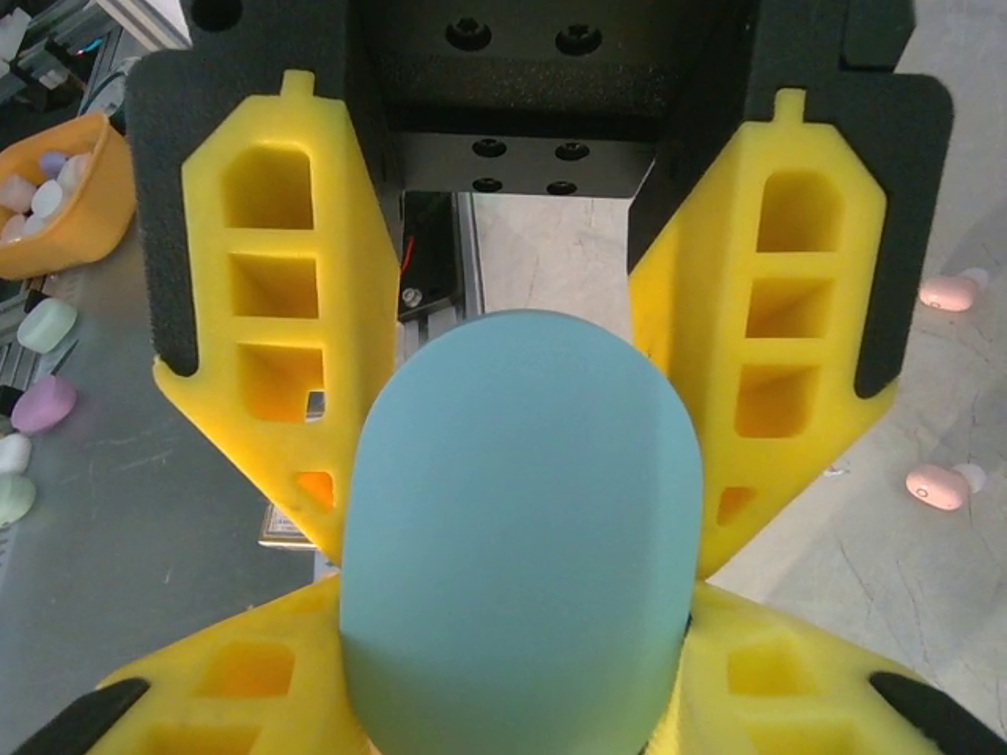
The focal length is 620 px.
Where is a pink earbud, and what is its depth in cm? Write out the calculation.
Location: (946, 488)
Edges: (946, 469), (946, 508)
Apparent span = 508 - 469 = 39 px
Physical span ≈ 1.6 cm
Distance from the camera = focal length × physical span / apparent span = 620 × 1.6 / 39 = 25.4 cm
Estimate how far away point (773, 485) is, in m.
0.080
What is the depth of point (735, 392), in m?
0.078
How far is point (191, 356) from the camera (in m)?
0.076
